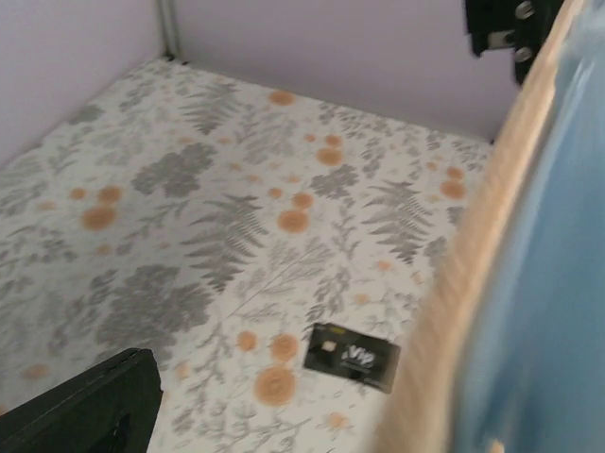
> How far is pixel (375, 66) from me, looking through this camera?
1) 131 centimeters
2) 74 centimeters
2
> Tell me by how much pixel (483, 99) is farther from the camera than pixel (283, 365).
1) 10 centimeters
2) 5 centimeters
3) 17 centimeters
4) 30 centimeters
4
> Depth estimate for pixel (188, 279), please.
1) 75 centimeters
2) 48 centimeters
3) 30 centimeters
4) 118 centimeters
2
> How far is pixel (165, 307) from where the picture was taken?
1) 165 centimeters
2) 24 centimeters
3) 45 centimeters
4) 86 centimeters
3
